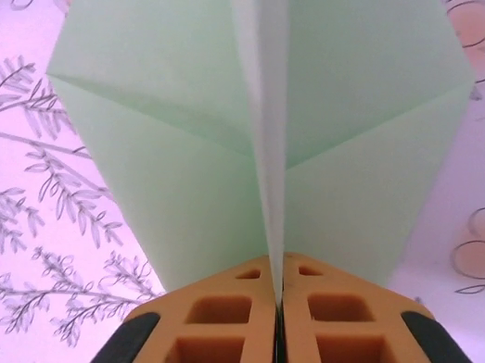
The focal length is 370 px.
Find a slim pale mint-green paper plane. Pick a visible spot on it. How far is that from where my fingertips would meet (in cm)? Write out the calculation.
Where the fingertips would meet: pixel (279, 273), depth ≈ 9.4 cm
Slim pale mint-green paper plane: pixel (250, 71), depth ≈ 9.4 cm
Forward = object depth − fingertip depth = 9.4 − 9.4 = 0.0 cm
Right of the fingertips ≈ -0.7 cm
Down from the fingertips ≈ -5.2 cm
Distance = √(forward² + right² + down²) = √(0.0² + (-0.7)² + (-5.2)²) = 5.2 cm
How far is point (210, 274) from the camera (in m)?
0.104
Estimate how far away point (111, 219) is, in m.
0.114
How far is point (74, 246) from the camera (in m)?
0.118
